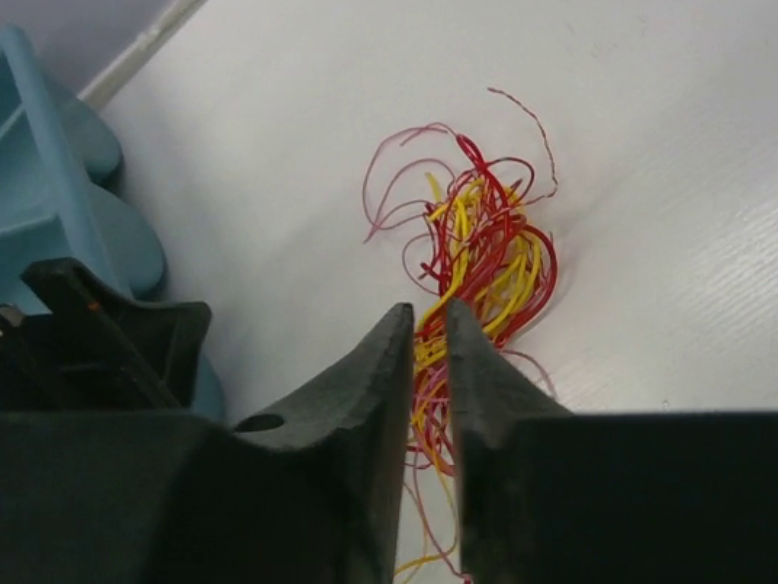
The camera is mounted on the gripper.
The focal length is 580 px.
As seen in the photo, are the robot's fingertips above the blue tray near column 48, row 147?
No.
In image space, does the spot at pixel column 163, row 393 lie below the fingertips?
Yes.
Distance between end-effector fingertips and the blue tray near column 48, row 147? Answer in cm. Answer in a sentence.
The straight-line distance between the gripper tips and the blue tray is 35.1cm.
